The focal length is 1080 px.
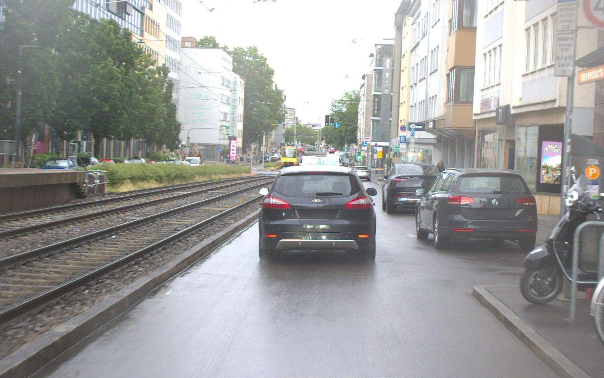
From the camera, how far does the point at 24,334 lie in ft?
32.1

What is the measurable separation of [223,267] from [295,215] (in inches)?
50.3

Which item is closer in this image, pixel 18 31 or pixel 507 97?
pixel 507 97

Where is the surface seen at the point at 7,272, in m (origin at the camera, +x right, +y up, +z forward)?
(-3.95, -1.17, 14.55)

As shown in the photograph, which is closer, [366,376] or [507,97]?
[366,376]

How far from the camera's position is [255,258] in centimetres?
1573

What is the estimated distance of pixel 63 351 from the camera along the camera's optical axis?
8.18 meters

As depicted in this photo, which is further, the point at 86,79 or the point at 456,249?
the point at 86,79

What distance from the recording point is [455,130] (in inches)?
2086

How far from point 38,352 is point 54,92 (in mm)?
52818

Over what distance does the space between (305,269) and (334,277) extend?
1454mm

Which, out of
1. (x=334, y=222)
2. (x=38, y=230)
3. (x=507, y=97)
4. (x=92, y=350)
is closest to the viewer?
(x=92, y=350)

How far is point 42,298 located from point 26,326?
229 centimetres

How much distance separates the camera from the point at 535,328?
31.9 ft

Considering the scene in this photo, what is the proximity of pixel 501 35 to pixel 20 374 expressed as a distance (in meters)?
36.7

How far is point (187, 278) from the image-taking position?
14275 millimetres

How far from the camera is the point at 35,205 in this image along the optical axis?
1229 inches

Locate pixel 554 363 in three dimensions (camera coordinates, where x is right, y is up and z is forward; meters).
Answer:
(1.93, -1.34, 8.19)

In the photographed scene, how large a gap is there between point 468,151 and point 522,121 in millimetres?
16268

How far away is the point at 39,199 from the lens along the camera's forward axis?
105 ft

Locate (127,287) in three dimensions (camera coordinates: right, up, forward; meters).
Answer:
(-2.02, -1.19, 12.63)

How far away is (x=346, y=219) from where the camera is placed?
1543 centimetres

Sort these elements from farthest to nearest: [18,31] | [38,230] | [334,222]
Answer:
[18,31]
[38,230]
[334,222]
